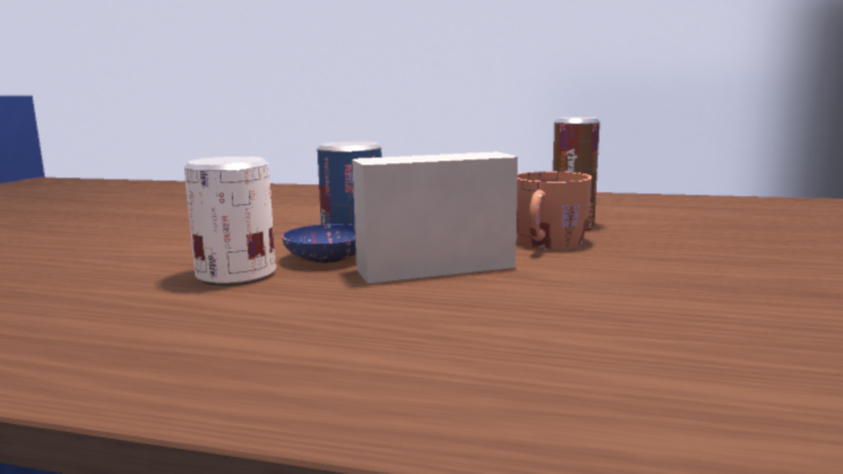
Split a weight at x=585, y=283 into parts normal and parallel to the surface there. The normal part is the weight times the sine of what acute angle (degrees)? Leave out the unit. 90
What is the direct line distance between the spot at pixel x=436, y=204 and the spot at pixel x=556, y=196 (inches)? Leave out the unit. 6
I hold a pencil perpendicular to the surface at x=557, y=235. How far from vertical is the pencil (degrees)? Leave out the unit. 80
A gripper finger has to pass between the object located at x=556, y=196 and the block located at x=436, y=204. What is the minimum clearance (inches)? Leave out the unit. 1
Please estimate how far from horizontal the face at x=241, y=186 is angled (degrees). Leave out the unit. 90
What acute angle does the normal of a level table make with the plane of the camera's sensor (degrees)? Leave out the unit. 14
